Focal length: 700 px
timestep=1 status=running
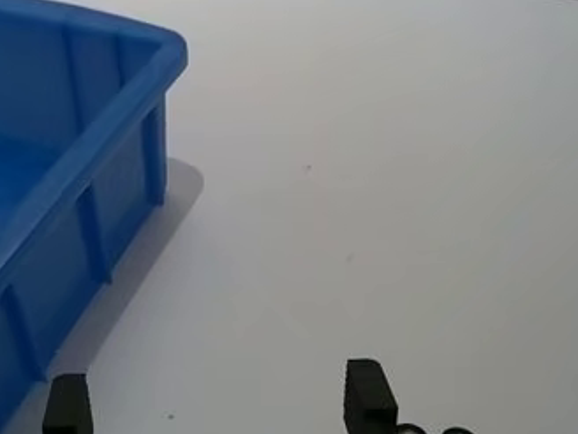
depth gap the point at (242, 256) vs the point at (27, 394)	0.059 m
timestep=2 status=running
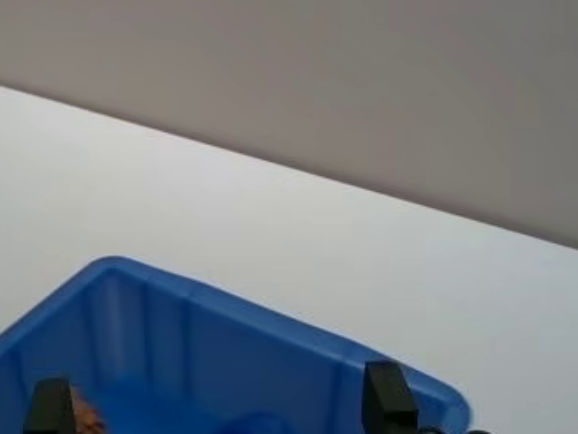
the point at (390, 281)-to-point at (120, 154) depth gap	0.107 m
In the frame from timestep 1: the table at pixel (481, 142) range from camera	0.350 m
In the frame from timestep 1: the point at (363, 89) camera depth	0.373 m
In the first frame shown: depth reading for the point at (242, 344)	0.253 m
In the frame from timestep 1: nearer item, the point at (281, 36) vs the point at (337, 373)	the point at (337, 373)
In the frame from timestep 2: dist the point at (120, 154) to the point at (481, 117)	0.273 m
